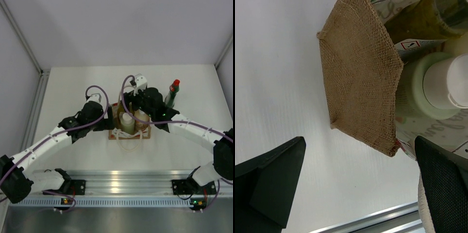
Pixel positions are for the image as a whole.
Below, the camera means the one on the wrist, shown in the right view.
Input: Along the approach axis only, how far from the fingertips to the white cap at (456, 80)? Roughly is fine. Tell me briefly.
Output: 5 cm from the fingertips.
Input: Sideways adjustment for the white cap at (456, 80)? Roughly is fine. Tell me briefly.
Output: Best guess: 8 cm to the right.
